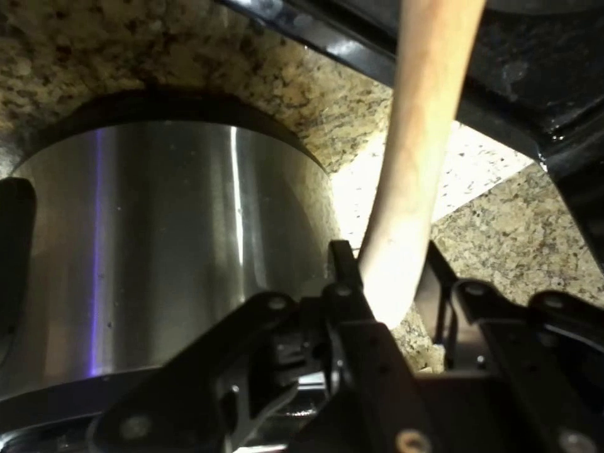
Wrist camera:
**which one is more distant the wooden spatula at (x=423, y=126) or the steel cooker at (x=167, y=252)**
The steel cooker.

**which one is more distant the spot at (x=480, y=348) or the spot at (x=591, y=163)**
The spot at (x=591, y=163).

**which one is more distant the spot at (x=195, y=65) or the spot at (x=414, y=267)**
The spot at (x=195, y=65).

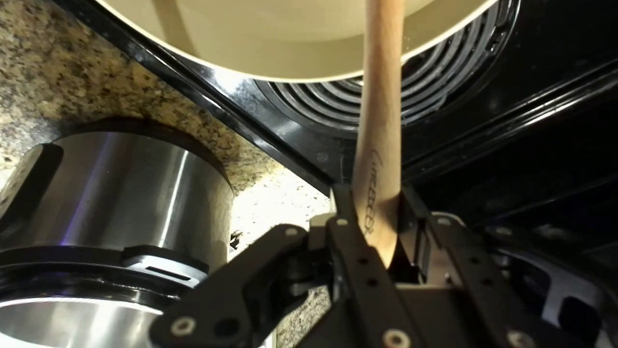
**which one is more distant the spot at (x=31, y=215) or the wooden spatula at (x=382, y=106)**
The spot at (x=31, y=215).

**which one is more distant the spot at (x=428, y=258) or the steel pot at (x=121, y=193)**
The steel pot at (x=121, y=193).

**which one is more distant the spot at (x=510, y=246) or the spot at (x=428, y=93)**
The spot at (x=428, y=93).

